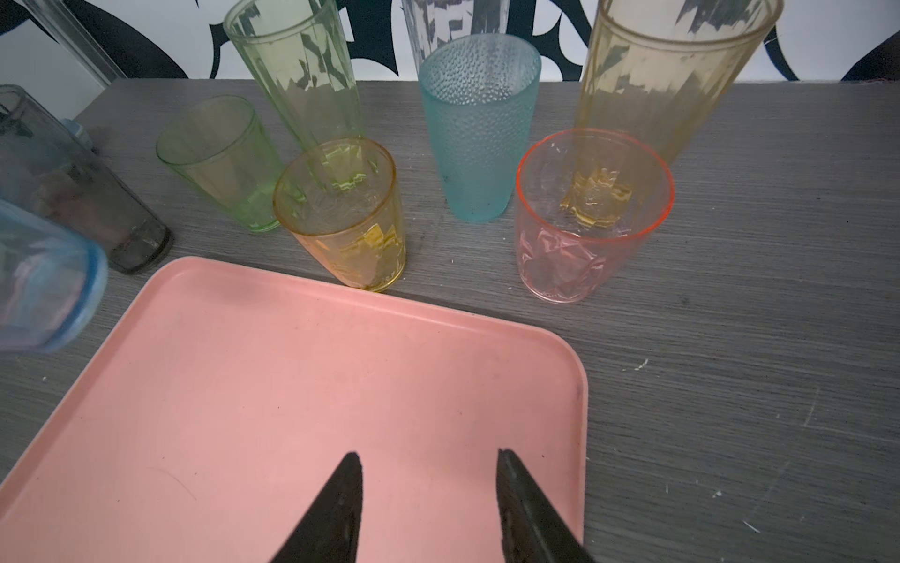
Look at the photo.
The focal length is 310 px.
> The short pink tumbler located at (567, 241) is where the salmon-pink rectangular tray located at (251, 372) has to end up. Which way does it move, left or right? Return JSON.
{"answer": "right"}
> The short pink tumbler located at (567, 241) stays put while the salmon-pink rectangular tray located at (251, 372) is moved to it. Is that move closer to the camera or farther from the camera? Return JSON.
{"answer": "closer"}
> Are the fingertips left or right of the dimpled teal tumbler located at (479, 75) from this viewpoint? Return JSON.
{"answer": "left"}
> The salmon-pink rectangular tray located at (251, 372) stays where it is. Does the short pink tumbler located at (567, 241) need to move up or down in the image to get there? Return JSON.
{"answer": "down"}
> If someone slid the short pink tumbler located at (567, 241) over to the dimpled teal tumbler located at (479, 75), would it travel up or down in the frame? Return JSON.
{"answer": "up"}
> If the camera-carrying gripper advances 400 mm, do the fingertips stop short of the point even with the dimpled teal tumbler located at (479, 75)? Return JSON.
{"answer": false}
